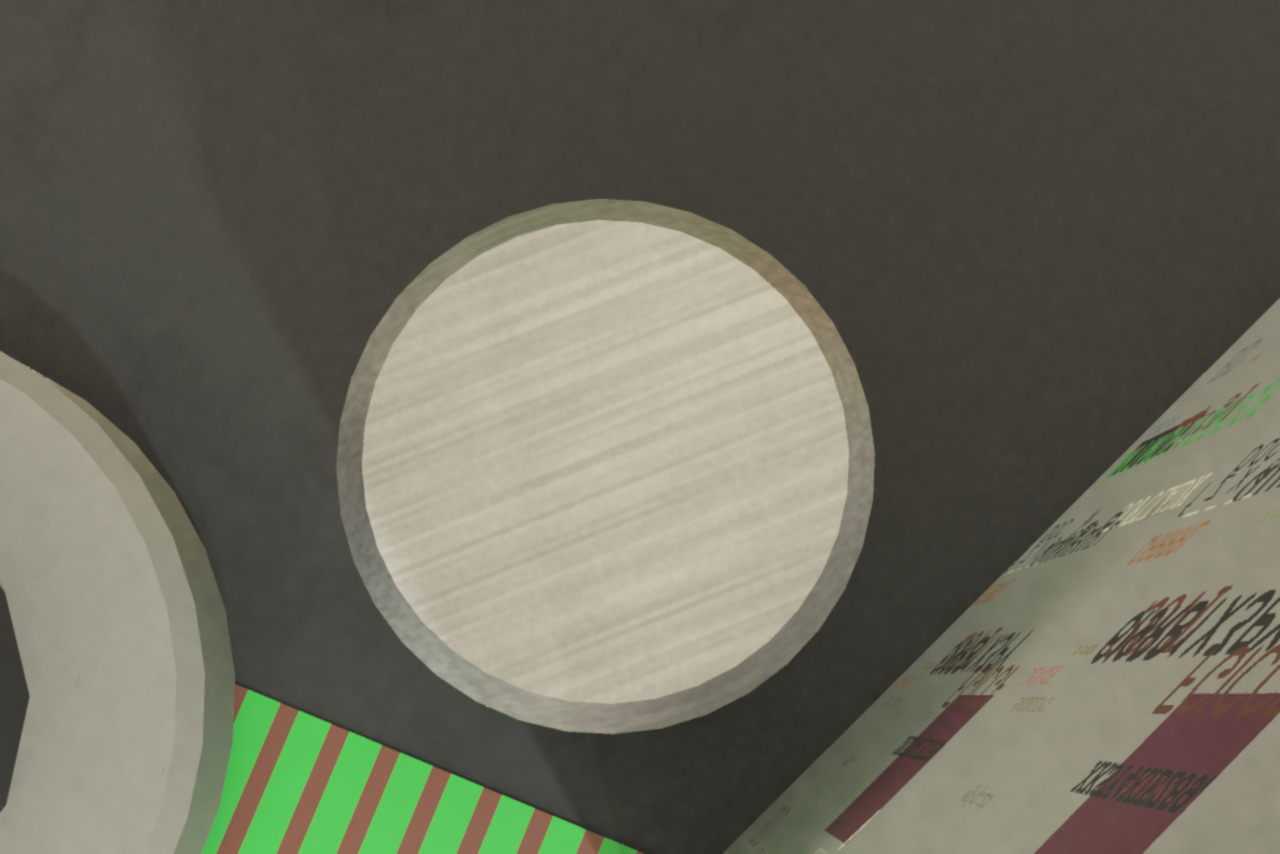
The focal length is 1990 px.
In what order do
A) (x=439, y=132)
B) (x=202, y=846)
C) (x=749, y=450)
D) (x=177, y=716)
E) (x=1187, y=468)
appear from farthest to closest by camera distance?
(x=439, y=132), (x=202, y=846), (x=177, y=716), (x=1187, y=468), (x=749, y=450)

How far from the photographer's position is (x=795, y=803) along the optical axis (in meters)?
0.340

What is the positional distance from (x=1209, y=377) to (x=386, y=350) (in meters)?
0.170

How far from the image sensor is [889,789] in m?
0.266

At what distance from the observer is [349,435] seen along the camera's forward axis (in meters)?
0.271

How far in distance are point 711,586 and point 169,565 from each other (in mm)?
118

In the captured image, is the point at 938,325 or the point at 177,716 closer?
the point at 177,716

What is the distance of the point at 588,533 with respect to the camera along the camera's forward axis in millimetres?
268

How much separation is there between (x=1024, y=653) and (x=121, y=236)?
0.666 feet

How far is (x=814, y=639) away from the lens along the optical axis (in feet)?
1.232

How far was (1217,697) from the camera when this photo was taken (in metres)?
0.162

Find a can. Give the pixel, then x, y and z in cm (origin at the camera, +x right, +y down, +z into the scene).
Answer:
[605,466], at (-0.5, 0.5, 26.9)

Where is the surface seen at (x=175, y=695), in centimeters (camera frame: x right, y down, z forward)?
(-7.9, 4.6, 33.7)

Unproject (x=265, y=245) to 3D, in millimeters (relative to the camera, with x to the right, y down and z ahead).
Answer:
(-72, -35, 385)

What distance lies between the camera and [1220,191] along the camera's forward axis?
38.8 cm

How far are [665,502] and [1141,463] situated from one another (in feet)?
0.363

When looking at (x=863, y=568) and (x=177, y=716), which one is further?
(x=863, y=568)

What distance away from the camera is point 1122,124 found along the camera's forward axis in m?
0.390
